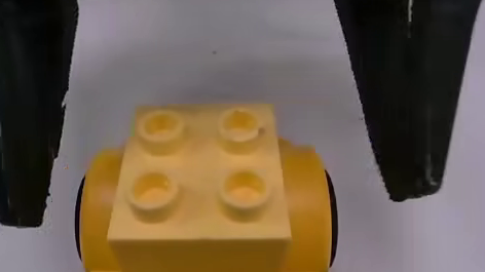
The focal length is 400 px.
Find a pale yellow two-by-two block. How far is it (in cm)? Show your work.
Pixel: (198, 255)
Edges: (116, 196), (285, 196)
Span in pixels = 285 - 116 = 169 px
Actual span ≈ 3.0 cm
Distance from the camera = focal length · actual span / span in pixels = 400 · 3.0 / 169 = 7.1 cm
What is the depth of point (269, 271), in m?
0.073
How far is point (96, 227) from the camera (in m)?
0.084
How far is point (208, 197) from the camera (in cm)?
7.1
